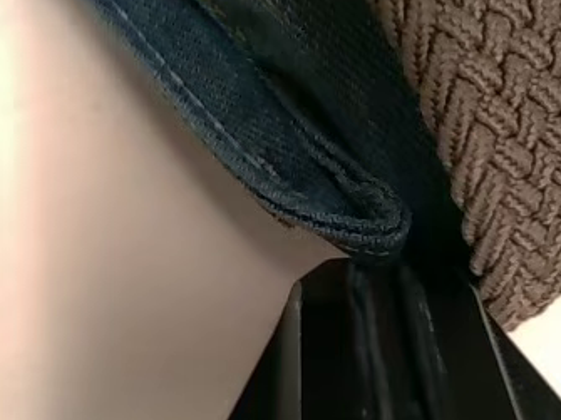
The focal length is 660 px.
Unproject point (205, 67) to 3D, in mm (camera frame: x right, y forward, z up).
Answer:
(-12, 102, 22)

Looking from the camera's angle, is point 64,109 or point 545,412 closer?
point 545,412

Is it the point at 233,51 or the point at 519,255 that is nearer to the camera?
the point at 519,255

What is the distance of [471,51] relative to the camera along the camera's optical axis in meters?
0.070

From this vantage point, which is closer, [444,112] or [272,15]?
[444,112]

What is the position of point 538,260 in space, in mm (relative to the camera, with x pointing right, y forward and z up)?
(31, 78, -6)

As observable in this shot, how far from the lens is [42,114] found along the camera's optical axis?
113mm

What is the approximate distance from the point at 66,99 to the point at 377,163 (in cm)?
5.7

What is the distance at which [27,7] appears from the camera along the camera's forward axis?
0.382 feet

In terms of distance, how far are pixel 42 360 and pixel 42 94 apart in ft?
0.145

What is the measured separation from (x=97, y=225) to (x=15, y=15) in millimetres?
41

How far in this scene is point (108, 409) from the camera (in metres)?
0.103

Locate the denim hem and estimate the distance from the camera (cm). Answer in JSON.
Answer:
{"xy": [335, 211], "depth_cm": 8.9}

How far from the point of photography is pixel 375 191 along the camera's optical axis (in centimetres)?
8.5

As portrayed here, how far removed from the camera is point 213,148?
9.8 cm

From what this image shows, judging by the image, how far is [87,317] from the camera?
4.20 inches

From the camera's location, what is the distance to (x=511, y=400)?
6.1 centimetres
